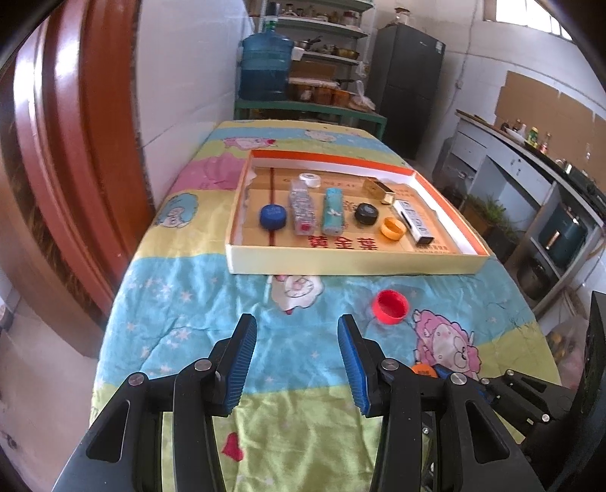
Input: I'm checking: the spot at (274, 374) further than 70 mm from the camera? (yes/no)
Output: Yes.
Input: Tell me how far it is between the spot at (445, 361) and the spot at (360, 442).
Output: 101 mm.
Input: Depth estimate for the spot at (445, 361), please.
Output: 157 mm.
